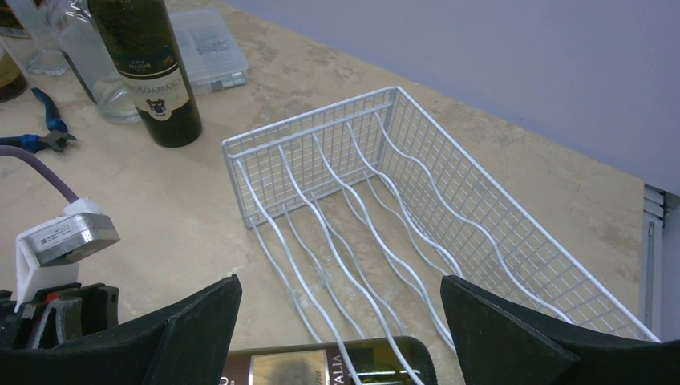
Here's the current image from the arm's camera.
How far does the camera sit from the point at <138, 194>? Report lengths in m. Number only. 0.447
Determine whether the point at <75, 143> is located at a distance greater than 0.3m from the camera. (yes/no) Yes.
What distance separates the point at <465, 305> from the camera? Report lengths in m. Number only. 0.118
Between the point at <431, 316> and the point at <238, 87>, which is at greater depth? point at <238, 87>
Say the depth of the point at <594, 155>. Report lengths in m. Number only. 0.574
